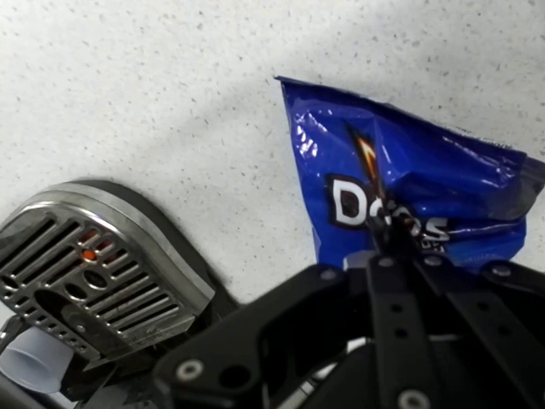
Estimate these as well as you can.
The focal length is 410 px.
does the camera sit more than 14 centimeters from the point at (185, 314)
Yes.
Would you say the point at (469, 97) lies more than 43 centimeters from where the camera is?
No.
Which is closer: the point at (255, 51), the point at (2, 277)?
The point at (255, 51).
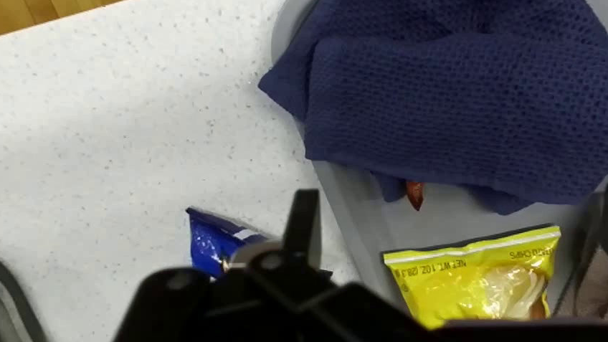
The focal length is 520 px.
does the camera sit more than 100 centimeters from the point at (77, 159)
No.
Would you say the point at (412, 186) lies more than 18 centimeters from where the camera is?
Yes.
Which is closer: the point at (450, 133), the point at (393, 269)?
The point at (450, 133).
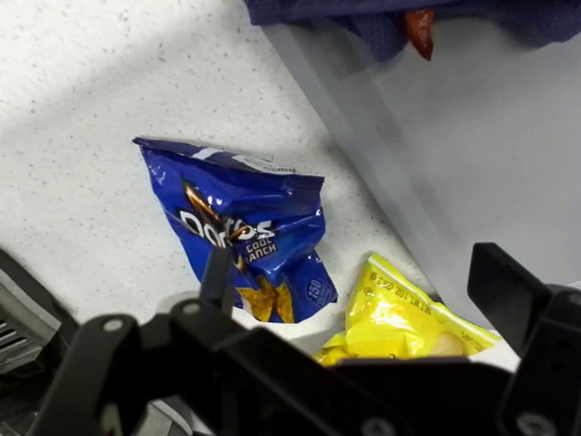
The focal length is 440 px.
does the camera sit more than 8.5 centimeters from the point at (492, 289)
Yes.
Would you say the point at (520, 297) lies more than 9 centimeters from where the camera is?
Yes.
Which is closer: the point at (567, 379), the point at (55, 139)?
The point at (567, 379).
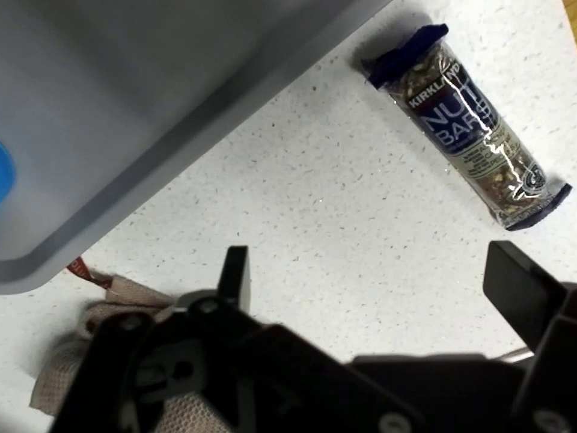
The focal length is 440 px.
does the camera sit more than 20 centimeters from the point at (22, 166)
Yes.
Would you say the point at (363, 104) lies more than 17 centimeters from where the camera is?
Yes.
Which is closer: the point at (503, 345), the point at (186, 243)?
The point at (186, 243).
